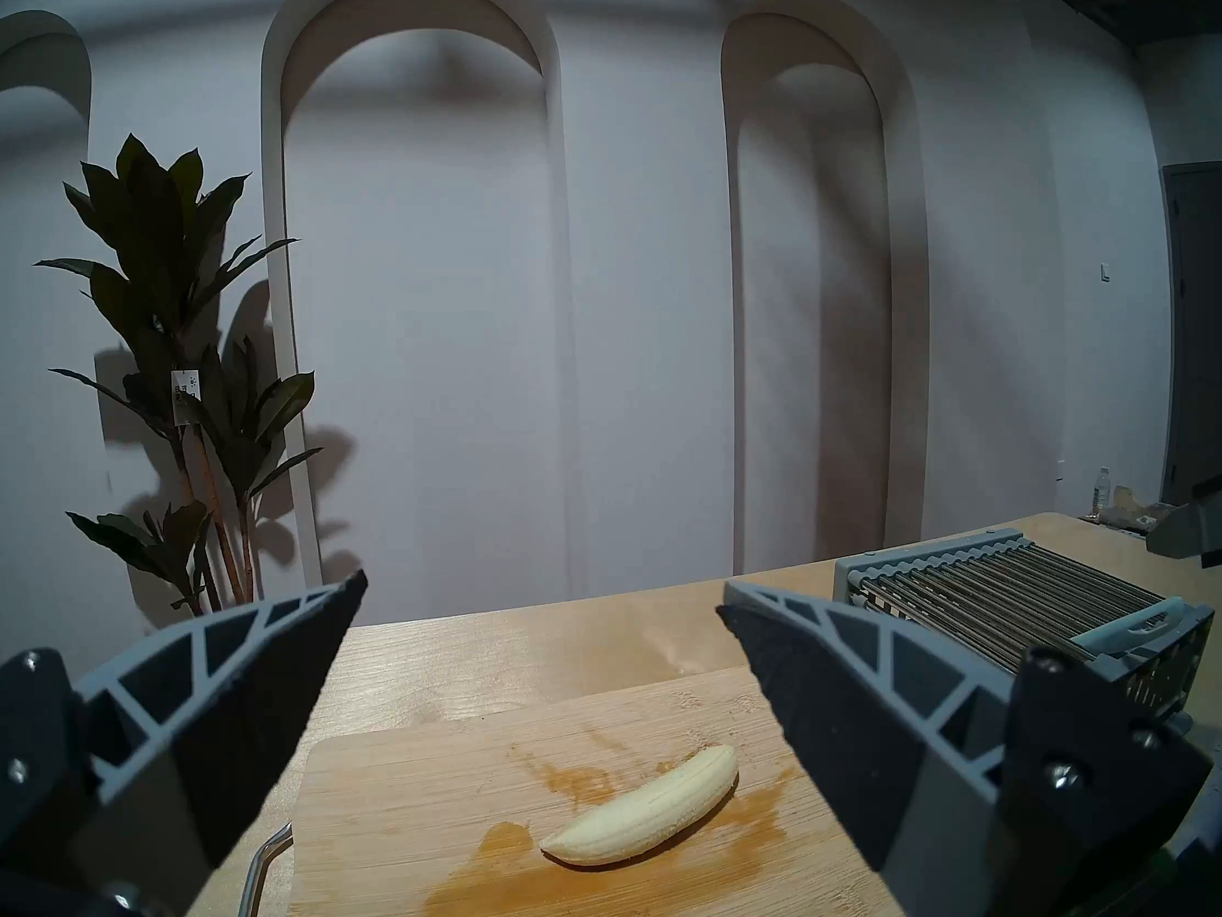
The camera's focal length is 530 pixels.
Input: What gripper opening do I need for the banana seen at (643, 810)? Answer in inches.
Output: 1.3 in
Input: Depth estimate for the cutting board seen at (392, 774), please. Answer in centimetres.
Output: 32.2 cm
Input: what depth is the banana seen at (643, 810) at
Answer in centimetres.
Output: 25.8 cm
